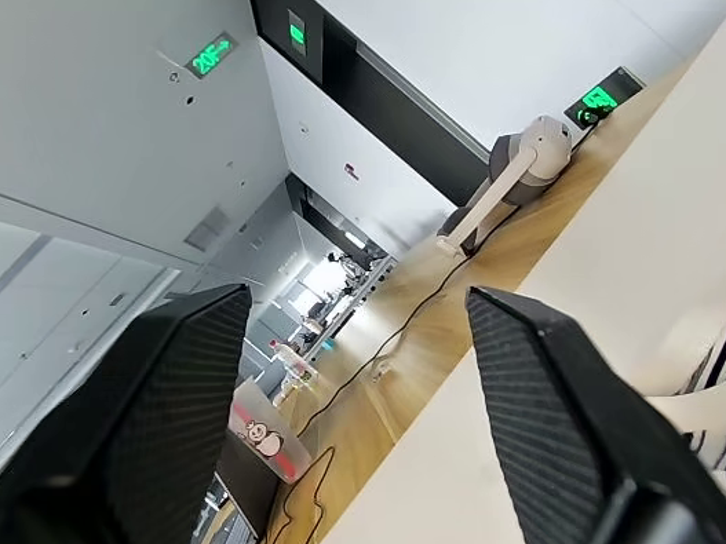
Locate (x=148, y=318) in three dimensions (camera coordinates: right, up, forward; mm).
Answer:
(-37, -8, 73)

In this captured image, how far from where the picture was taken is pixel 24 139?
171.4 centimetres

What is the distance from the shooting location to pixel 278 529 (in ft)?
1.93

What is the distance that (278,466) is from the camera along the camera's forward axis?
66.3cm

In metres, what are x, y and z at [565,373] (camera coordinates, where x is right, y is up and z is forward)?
(0.030, -0.015, 0.062)

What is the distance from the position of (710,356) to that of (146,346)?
0.24 metres

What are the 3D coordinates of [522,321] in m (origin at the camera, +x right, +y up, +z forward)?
(0.028, -0.009, 0.073)

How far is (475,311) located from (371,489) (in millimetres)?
391

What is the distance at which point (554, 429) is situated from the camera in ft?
0.20

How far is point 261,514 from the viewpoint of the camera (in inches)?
24.74

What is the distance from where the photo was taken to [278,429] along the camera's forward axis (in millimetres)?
689

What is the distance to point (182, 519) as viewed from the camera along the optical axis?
2.74 inches

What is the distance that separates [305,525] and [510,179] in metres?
0.61

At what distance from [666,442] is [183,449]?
2.81 inches

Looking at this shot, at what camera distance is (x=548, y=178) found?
70.5 cm

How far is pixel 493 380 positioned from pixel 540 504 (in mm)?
25

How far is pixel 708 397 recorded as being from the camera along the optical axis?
0.549ft

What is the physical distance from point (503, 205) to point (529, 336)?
75.6 centimetres
